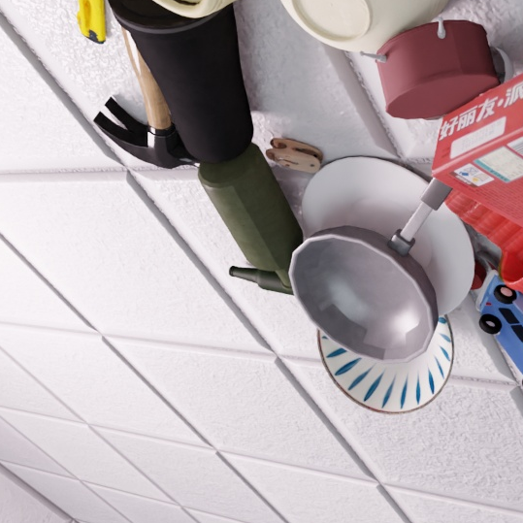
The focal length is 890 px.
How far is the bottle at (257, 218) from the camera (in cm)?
97.8
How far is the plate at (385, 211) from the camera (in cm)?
96.3
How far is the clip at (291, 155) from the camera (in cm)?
93.3
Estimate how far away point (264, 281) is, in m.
1.130
